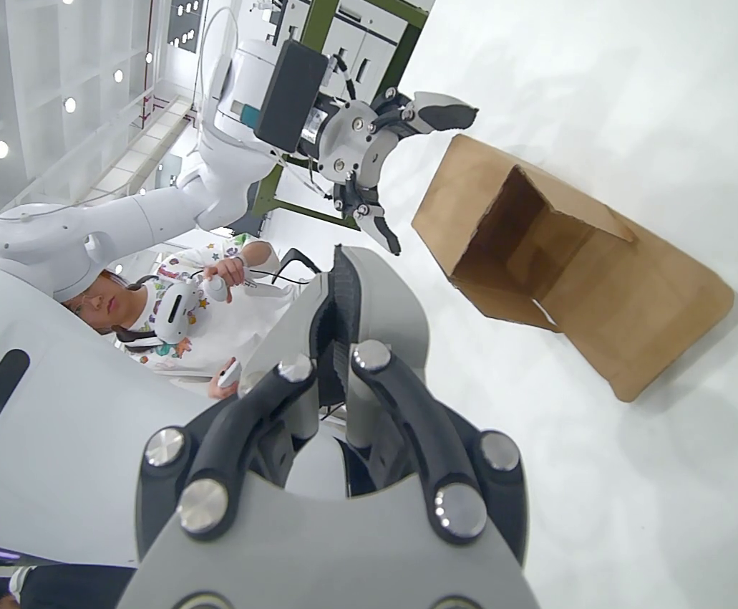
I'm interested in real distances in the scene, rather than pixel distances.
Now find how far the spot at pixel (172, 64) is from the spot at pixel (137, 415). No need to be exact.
~7194 mm
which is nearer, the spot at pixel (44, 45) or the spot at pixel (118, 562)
The spot at pixel (118, 562) is closest.
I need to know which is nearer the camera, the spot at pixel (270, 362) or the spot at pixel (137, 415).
The spot at pixel (270, 362) is closest.
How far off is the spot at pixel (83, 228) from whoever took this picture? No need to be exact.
It's about 450 mm away.
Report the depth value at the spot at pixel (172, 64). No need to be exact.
Approximately 5158 mm.
